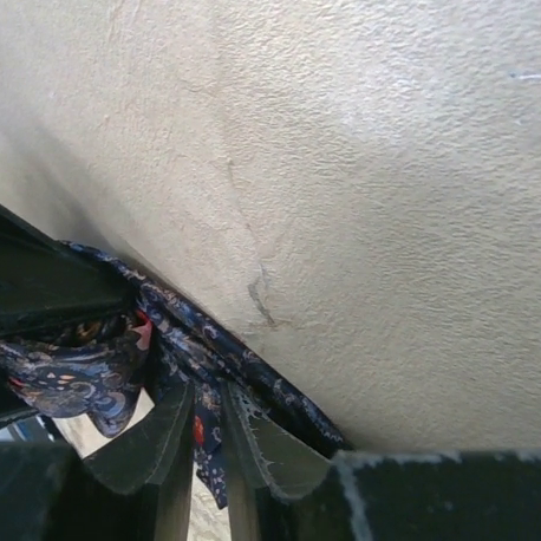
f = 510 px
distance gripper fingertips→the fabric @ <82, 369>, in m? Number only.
0.043

